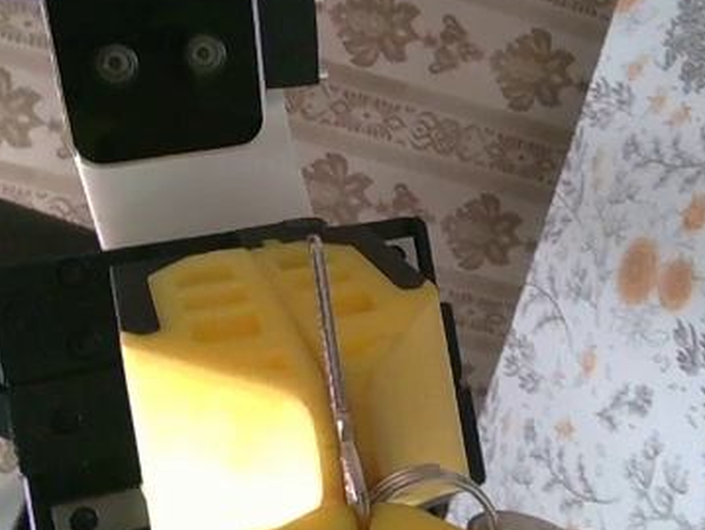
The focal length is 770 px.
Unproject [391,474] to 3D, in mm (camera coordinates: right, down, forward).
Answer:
(5, 27, 99)

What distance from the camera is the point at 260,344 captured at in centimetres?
10.9

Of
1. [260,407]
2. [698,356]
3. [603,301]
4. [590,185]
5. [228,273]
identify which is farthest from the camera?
[590,185]

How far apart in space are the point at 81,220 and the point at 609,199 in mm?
405

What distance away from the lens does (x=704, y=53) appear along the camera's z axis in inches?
16.86

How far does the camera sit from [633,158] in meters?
0.48

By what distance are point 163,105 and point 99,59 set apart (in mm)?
15

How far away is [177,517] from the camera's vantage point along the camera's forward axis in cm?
10.8

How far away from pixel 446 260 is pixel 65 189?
0.32 m

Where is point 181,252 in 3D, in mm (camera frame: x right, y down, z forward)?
(-36, -3, 162)

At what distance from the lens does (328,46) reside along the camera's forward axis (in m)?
0.61

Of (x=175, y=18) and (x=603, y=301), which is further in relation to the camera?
(x=603, y=301)

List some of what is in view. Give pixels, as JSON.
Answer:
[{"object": "key ring", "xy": [409, 493]}]

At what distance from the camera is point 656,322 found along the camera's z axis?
41.7cm

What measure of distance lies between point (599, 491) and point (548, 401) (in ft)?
0.29

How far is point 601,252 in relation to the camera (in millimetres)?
491

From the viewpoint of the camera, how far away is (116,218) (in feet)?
0.54

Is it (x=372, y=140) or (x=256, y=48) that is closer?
(x=256, y=48)
